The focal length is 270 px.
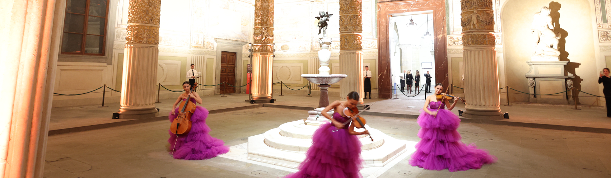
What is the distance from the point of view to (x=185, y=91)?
420cm

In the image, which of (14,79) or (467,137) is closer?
(14,79)

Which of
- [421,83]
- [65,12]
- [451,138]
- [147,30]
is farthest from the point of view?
[421,83]

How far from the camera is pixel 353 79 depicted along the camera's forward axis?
8185mm

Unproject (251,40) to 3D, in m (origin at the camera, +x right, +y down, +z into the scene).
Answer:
(-3.01, -2.74, 15.63)

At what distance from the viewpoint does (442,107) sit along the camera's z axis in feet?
11.6

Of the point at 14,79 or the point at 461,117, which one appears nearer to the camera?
the point at 14,79

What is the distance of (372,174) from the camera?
323 cm

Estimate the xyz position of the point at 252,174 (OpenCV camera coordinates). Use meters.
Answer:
(-0.62, 1.02, 3.28)

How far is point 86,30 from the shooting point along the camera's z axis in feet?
33.0

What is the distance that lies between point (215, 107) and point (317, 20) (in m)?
7.28

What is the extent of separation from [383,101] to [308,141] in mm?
7750

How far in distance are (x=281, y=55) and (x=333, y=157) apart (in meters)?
13.4

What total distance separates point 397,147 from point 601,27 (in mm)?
10736

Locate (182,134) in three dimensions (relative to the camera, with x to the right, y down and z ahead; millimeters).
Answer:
(-1743, 648, 3988)

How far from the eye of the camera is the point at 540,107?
8.88 m

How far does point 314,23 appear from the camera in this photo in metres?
14.6

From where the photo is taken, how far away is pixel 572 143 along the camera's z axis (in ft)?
14.5

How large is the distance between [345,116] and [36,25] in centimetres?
195

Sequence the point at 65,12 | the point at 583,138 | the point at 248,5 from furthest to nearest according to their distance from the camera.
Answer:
1. the point at 248,5
2. the point at 65,12
3. the point at 583,138

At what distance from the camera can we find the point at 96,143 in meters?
4.73

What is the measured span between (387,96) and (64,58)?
12406 mm

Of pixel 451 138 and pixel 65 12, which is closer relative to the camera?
pixel 451 138
